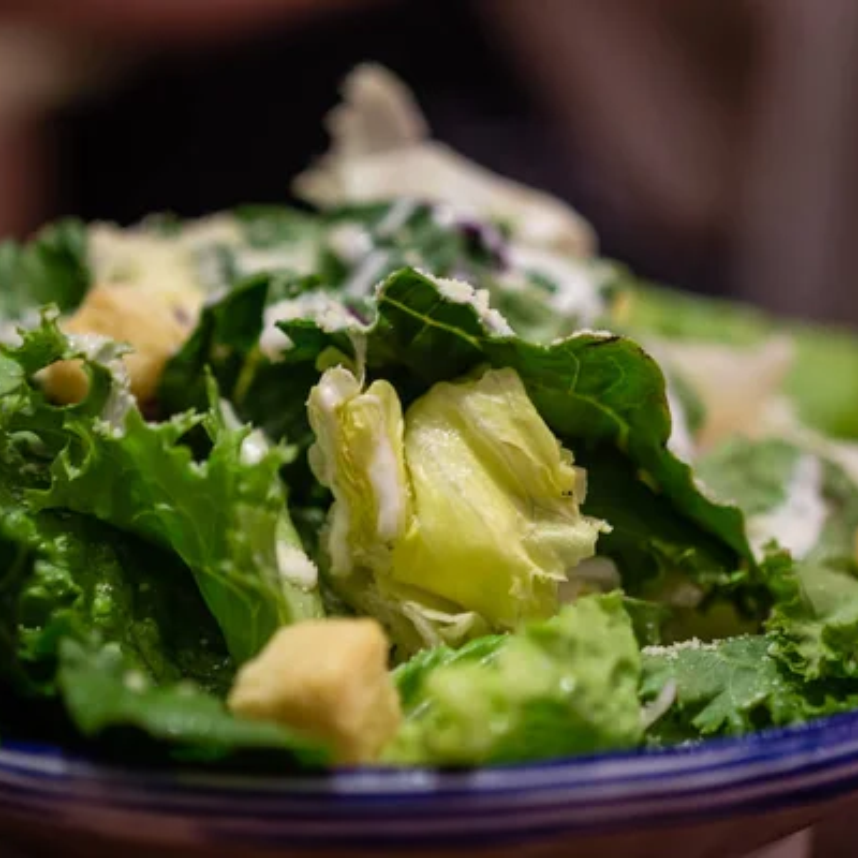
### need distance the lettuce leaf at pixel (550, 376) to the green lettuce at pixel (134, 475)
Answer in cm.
5.5

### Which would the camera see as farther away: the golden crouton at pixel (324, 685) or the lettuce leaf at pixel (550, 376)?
lettuce leaf

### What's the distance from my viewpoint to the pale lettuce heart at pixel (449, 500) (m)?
0.262

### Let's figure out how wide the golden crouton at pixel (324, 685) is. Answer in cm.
1.7

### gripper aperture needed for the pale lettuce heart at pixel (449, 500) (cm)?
3.9

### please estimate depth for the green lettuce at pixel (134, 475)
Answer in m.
0.261

